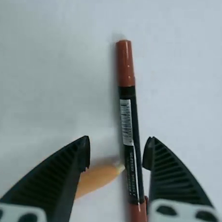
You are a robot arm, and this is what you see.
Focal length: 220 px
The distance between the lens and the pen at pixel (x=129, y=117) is 5.9 inches.
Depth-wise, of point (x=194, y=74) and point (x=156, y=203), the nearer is point (x=156, y=203).
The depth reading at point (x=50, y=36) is 5.1 inches.
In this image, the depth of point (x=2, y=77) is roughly 5.0 inches.
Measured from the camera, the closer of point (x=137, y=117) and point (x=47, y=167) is point (x=47, y=167).
